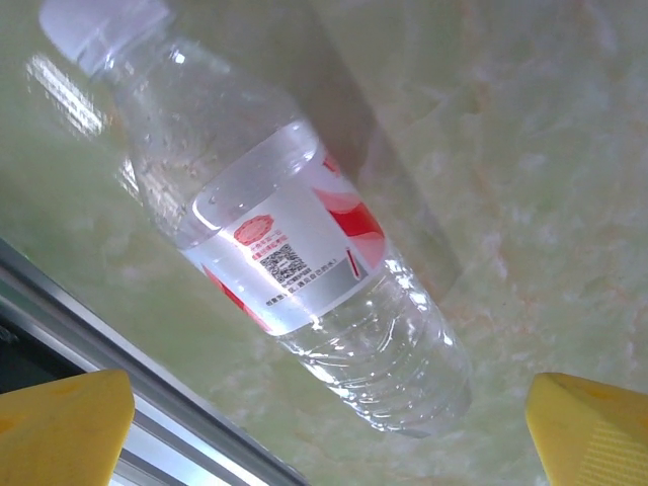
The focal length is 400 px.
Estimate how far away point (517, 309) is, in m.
0.249
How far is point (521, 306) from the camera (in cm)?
24.9
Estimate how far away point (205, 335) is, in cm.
21.4
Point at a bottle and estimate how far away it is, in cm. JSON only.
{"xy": [241, 184], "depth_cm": 12.0}
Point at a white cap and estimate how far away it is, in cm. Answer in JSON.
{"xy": [88, 30], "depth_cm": 11.1}
